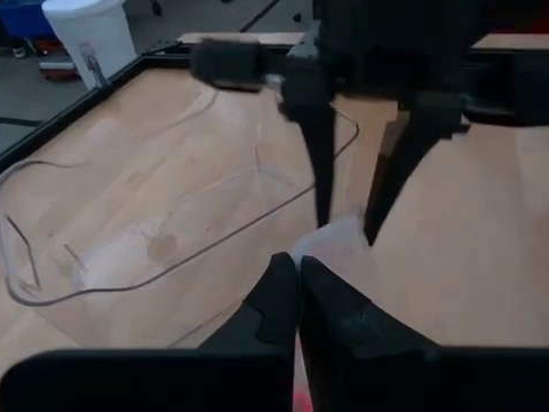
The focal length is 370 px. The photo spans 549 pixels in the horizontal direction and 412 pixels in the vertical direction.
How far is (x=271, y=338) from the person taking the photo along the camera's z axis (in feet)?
0.197

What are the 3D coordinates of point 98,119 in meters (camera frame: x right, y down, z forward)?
(-0.275, -0.135, 0.568)

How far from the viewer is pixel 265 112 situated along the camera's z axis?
52.5 cm

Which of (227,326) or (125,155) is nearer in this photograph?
(227,326)

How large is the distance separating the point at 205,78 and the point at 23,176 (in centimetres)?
42.1

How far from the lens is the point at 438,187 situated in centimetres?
37.5

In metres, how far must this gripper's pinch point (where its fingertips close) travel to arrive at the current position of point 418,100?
0.111

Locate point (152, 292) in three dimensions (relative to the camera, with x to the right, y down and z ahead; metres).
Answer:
(-0.105, 0.075, 0.315)

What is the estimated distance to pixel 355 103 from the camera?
51.4 centimetres

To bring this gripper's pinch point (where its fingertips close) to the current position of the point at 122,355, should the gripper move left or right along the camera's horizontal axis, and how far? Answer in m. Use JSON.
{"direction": "left", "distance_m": 0.020}

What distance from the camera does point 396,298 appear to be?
0.944 feet

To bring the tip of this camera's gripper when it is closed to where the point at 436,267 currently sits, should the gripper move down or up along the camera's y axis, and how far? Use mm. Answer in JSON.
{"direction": "down", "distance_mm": 30}

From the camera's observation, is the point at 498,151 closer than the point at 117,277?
No

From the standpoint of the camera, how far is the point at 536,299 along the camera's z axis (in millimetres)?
276

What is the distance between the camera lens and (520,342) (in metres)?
0.254

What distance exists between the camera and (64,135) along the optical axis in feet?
1.783

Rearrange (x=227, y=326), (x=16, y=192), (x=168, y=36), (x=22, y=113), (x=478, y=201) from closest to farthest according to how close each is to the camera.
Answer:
(x=227, y=326) < (x=478, y=201) < (x=16, y=192) < (x=22, y=113) < (x=168, y=36)

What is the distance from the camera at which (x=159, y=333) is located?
286 mm

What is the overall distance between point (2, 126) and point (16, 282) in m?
2.752

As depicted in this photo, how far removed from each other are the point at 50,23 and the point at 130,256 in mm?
2316

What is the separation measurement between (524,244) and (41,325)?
41.0cm

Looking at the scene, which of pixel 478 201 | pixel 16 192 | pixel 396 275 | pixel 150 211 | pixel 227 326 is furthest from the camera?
pixel 16 192

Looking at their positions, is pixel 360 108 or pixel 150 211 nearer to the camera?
pixel 150 211

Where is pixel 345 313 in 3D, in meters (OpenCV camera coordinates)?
(0.013, 0.020, 0.070)

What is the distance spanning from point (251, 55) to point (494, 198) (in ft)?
0.959

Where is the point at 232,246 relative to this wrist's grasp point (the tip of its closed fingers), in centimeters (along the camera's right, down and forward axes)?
(-4.5, 1.8, 23.5)

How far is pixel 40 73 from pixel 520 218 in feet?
12.180
